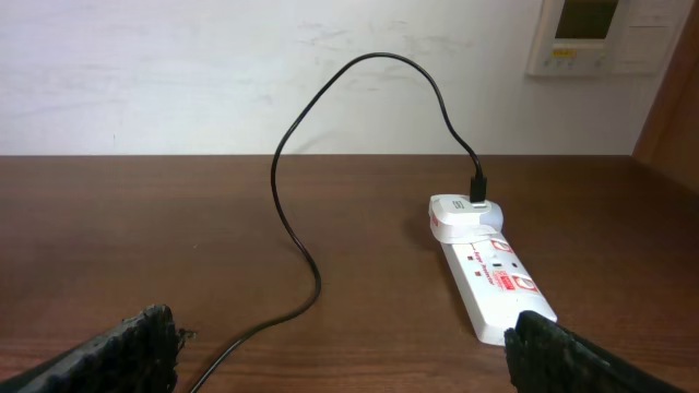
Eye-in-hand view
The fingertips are 17cm off the table.
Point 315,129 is 5cm above the table.
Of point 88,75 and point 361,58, point 88,75 is lower.
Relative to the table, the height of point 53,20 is 21cm.
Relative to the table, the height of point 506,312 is 3cm.
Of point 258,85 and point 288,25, point 258,85 is lower.
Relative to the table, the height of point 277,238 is 0cm.
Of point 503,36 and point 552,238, point 552,238 is lower.
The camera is 24cm above the table.
